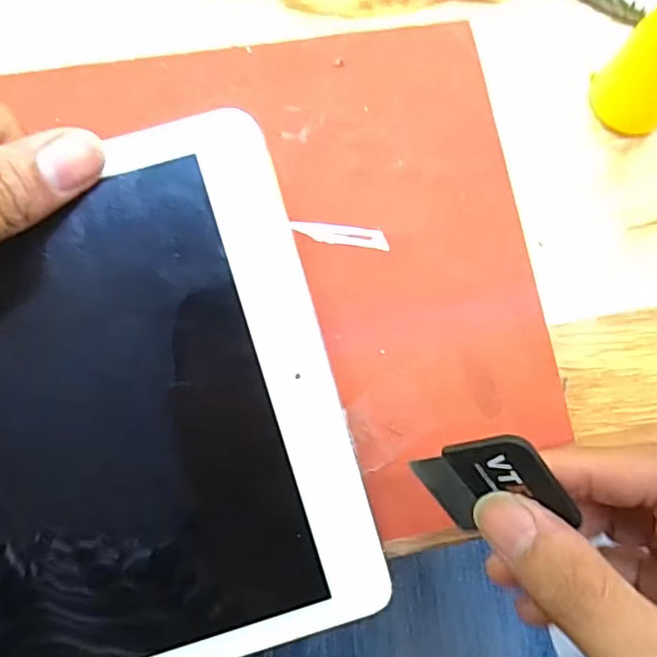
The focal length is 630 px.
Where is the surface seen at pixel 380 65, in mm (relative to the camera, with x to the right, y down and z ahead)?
(21, -105, 250)

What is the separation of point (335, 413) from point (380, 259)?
0.07 metres

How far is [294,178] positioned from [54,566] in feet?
1.15

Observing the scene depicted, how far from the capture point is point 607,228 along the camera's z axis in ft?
0.84

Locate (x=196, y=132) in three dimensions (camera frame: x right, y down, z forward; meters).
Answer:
(-0.038, -0.056, 0.180)

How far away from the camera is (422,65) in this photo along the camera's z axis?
0.824 feet

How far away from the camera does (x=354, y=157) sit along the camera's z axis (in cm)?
24.4

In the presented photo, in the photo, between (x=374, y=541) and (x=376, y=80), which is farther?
(x=376, y=80)

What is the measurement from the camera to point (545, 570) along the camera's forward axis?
16.6 centimetres

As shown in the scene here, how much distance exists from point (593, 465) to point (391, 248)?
0.11m

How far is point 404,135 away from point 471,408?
109mm

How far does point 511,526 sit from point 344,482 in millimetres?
54

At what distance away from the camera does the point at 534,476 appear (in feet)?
0.57

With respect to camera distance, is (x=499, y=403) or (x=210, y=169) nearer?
(x=210, y=169)

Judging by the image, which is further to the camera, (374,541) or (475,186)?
(475,186)

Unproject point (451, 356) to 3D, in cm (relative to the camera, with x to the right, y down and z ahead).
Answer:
(4.6, 1.1, 23.3)

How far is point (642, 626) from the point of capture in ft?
0.51

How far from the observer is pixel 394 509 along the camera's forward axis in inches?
8.74

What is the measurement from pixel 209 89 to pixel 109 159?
0.249ft

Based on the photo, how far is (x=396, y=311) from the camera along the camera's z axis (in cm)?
23.4

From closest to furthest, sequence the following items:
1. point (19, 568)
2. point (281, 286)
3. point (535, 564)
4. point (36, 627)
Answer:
point (535, 564), point (281, 286), point (36, 627), point (19, 568)

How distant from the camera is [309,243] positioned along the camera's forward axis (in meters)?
0.23

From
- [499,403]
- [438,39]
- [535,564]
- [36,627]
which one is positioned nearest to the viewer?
[535,564]
